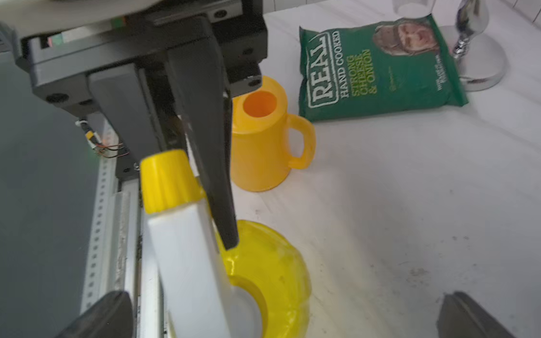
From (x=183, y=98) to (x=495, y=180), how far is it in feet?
1.472

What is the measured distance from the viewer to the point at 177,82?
0.125 metres

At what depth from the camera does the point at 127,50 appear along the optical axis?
128mm

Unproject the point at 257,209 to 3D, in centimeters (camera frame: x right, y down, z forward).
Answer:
(-1.7, 4.8, 44.1)

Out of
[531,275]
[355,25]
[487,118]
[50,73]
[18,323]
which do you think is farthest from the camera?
[355,25]

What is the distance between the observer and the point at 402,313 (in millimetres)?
358

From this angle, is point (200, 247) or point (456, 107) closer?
point (200, 247)

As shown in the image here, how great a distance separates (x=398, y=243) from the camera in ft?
1.298

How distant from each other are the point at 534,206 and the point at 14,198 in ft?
2.330

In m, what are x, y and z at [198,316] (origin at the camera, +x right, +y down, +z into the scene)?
(-0.021, 0.040, 0.103)

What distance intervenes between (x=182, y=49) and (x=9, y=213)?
1.639ft

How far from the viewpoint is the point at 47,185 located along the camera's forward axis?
505 millimetres

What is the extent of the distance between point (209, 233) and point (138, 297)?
1.163 ft

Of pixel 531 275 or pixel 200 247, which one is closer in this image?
pixel 200 247

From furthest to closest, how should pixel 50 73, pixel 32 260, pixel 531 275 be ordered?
pixel 32 260 > pixel 531 275 > pixel 50 73

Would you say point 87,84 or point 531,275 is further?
point 531,275

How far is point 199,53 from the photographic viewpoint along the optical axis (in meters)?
0.125

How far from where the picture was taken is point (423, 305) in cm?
36.0

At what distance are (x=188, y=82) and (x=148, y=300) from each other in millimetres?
342

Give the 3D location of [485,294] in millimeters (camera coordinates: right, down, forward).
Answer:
(233, 125, 357)

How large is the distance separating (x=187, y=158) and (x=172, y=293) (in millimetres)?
37

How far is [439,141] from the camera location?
46.2 centimetres

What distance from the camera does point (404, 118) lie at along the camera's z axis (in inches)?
19.38
